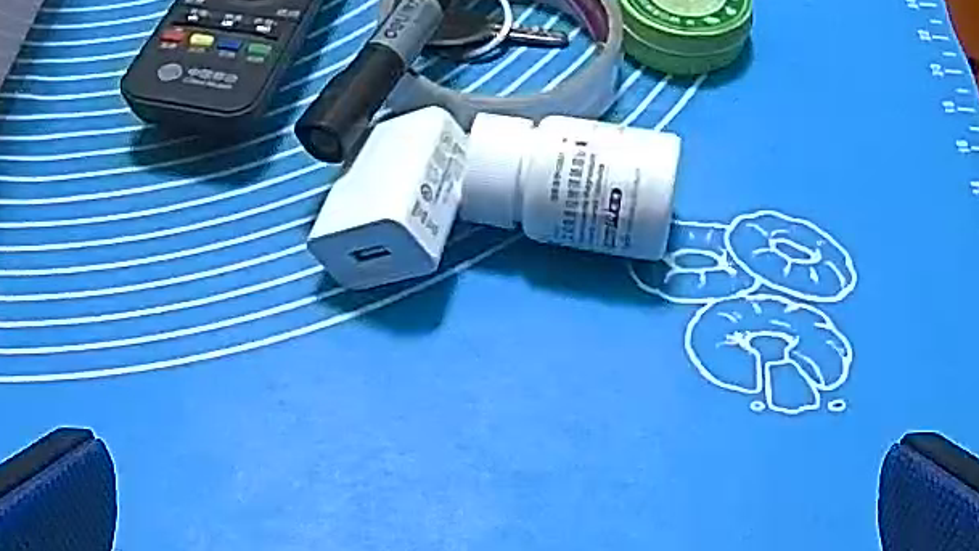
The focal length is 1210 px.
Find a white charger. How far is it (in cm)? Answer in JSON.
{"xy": [389, 224], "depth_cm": 32.7}
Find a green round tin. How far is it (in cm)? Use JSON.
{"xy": [685, 10], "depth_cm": 41.5}
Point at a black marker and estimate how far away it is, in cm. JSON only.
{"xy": [417, 18], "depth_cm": 38.4}
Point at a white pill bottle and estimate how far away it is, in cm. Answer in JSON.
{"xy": [568, 183], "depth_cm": 33.9}
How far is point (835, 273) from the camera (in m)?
0.361
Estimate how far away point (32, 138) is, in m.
0.387
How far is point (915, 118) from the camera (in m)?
0.411
